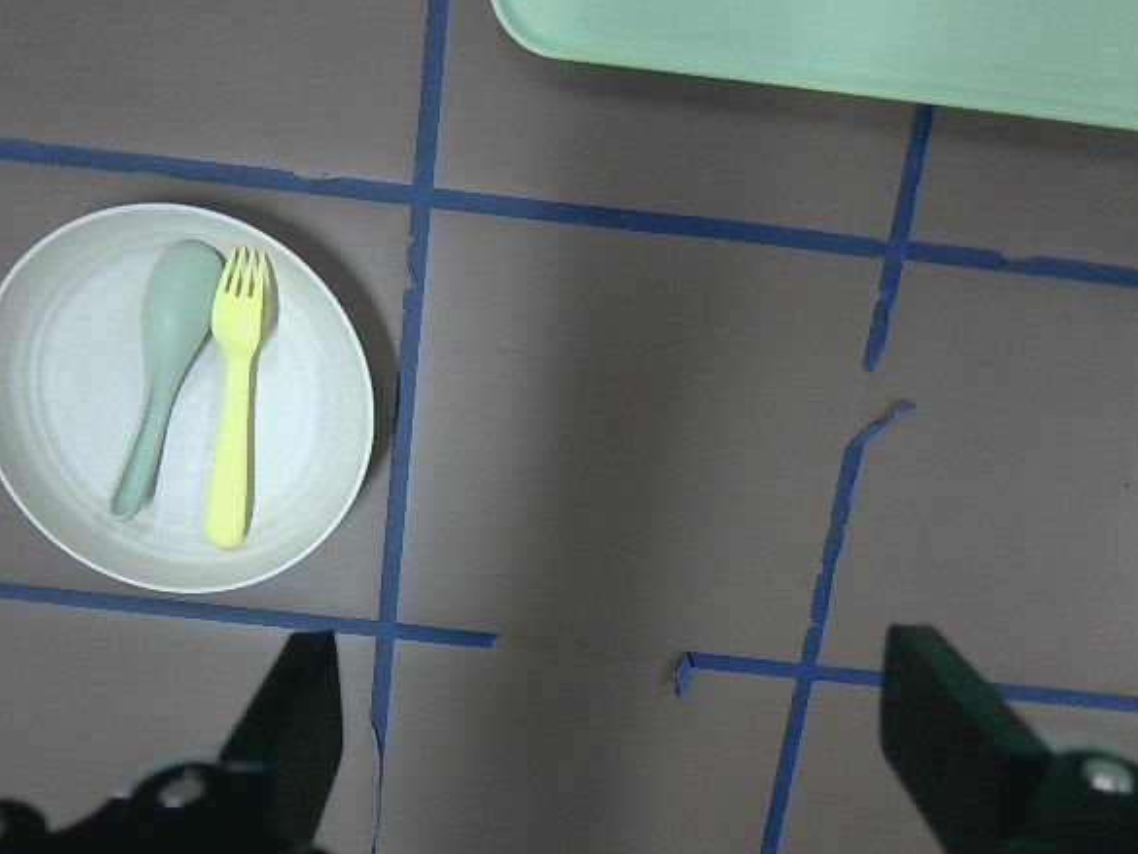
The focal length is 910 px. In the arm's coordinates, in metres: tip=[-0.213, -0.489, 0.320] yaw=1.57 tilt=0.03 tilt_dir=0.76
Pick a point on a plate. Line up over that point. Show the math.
Plate: at (57, 364)
Where the gripper would land: (566, 366)
Gap right in the image ≈ -0.262 m
Gap up in the image ≈ 0.006 m
Image right, in the arm's axes = (cos(yaw), sin(yaw)) = (cos(1.57), sin(1.57)) = (0.001, 1.000)
Image up, in the arm's axes = (-sin(yaw), cos(yaw)) = (-1.000, 0.001)
Move = gap right × image right + gap up × image up = -0.262 × (0.001, 1.000) + 0.006 × (-1.000, 0.001) = (-0.006, -0.262) m
Goal = tip + move = (-0.213, -0.489) + (-0.006, -0.262) = (-0.219, -0.751) m
Length of the move = √((-0.006)² + (-0.262)²) = 0.262 m
Lined up before moving (within 0.02 m)? 0.262 ≥ 0.02, so no
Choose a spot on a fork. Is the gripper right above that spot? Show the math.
Fork: at (240, 296)
Where the gripper would land: (566, 366)
Gap right in the image ≈ -0.158 m
Gap up in the image ≈ 0.040 m
Image right, in the arm's axes = (cos(yaw), sin(yaw)) = (cos(1.57), sin(1.57)) = (0.001, 1.000)
Image up, in the arm's axes = (-sin(yaw), cos(yaw)) = (-1.000, 0.001)
Move = gap right × image right + gap up × image up = -0.158 × (0.001, 1.000) + 0.040 × (-1.000, 0.001) = (-0.040, -0.158) m
Goal = tip + move = (-0.213, -0.489) + (-0.040, -0.158) = (-0.253, -0.647) m
Length of the move = √((-0.040)² + (-0.158)²) = 0.163 m
Lined up (within 0.02 m)? 0.163 ≥ 0.02, so no
